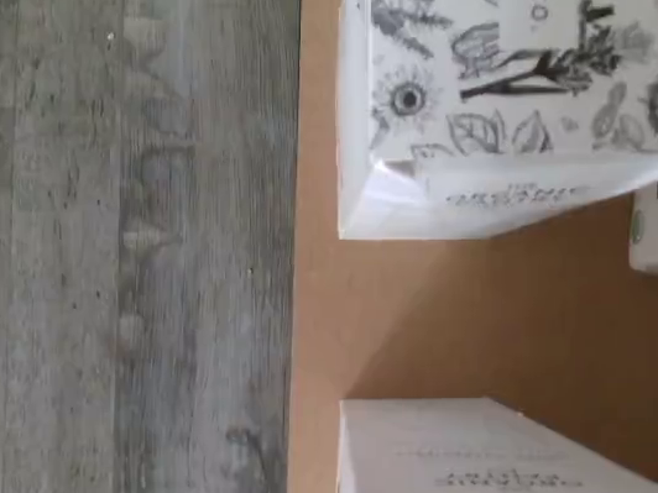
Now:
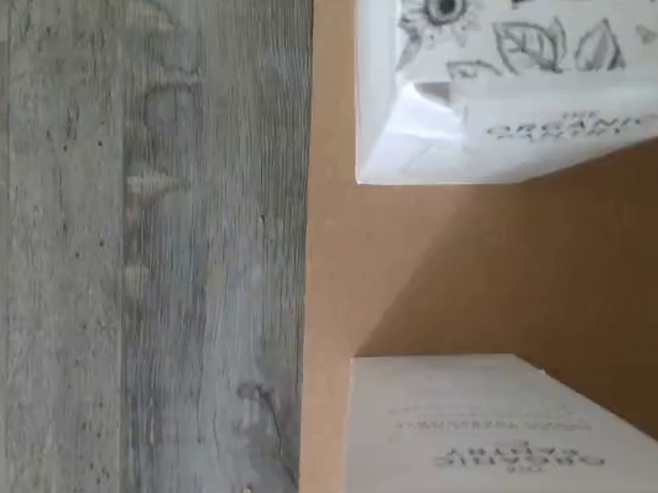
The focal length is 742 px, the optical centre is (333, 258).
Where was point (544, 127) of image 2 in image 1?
[494, 196]
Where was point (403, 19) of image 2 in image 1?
[374, 110]
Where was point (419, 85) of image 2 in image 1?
[388, 163]
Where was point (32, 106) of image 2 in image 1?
[35, 167]
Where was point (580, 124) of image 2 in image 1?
[524, 193]
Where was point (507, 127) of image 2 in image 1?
[463, 196]
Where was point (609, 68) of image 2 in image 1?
[540, 150]
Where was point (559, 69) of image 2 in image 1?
[500, 151]
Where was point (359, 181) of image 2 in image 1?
[341, 236]
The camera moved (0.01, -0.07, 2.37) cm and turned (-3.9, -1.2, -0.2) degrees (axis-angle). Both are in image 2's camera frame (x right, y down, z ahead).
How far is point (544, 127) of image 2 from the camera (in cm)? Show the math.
Match in image 1: (494, 196)
Lens distortion: small
Without the rotation = (494, 196) rotated by (3.9, 1.2, 0.2) degrees = (512, 145)
Disparity in x = 512 - 544 = -32 px
Pixels from centre = 512 - 333 = 179 px
Depth = (focal length * move right - pixels from centre * move ahead) / disparity = (742 * 0.01 - 179 * 2.37) / (-32) = (7.42 - 424.23) / (-32) = -416.81 / (-32) = 13.0 cm
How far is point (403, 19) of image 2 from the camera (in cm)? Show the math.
Match in image 1: (374, 110)
Lens distortion: small
Without the rotation = (374, 110) rotated by (3.9, 1.2, 0.2) degrees = (391, 57)
Disparity in y = 57 - 19 = 38 px
Pixels from centre = 57 - 258 = -201 px
Depth = (focal length * move down - pixels from centre * move ahead) / disparity = (742 * (-0.07) - (-201) * 2.37) / 38 = (-51.94 - (-476.37)) / 38 = 424.43 / 38 = 11.2 cm
